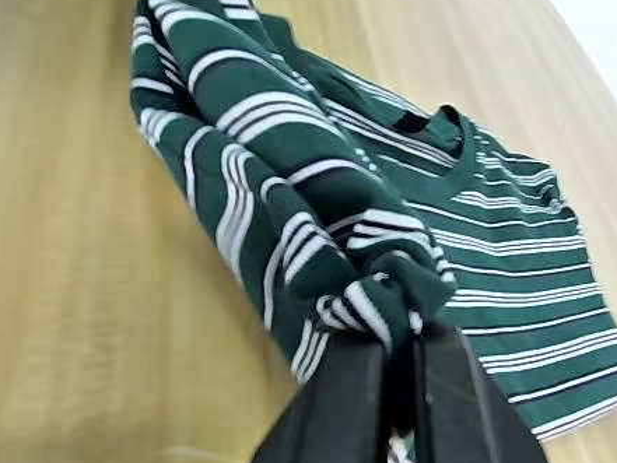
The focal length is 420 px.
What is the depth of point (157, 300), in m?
0.163
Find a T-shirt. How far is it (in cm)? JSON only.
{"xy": [372, 214], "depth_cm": 11.7}
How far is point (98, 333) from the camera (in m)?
0.149
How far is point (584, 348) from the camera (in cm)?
26.9
